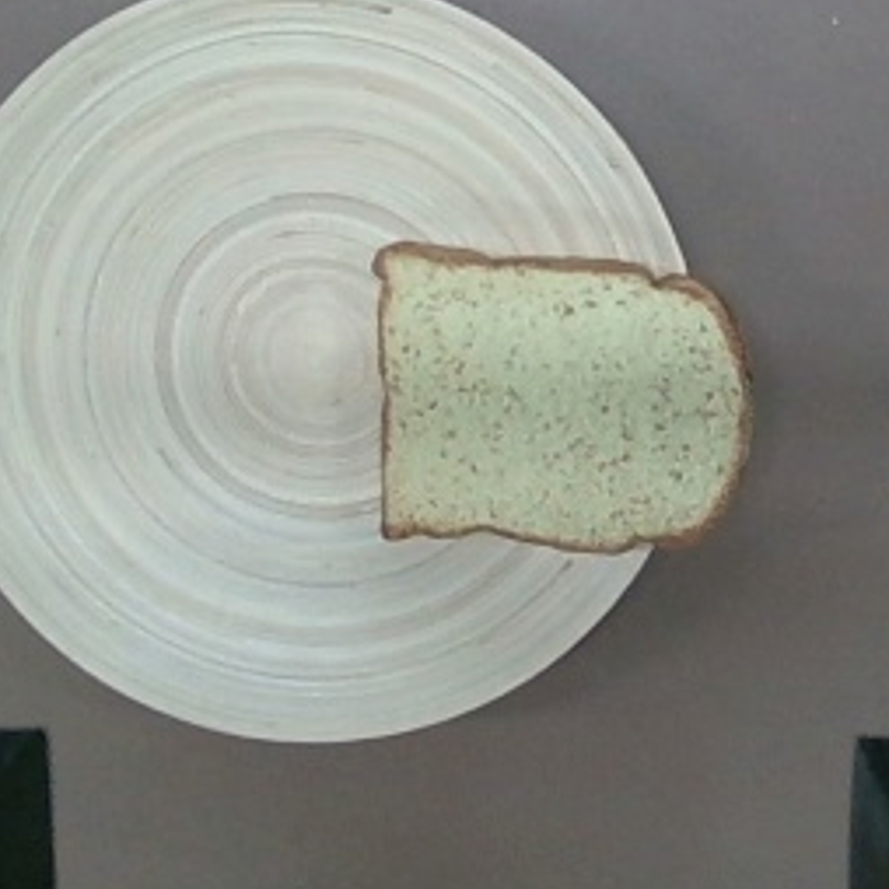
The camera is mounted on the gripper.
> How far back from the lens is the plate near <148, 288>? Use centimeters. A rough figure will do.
54
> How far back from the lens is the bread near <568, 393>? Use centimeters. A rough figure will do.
51
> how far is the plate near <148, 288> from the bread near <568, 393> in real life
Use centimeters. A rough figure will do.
17
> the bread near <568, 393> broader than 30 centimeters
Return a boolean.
False
